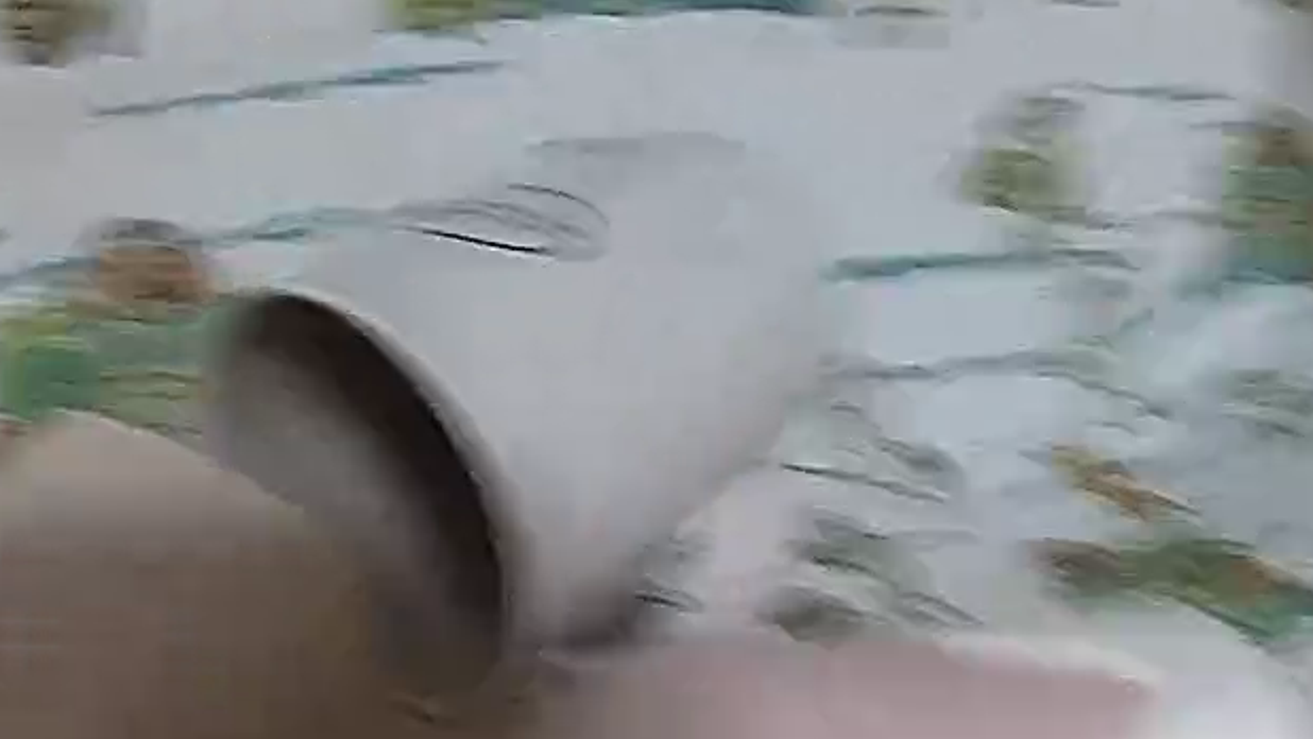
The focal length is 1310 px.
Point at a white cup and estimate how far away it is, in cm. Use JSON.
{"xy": [523, 379], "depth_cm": 19.4}
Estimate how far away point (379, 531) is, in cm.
24.0
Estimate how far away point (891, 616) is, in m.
0.266
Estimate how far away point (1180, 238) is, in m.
0.369
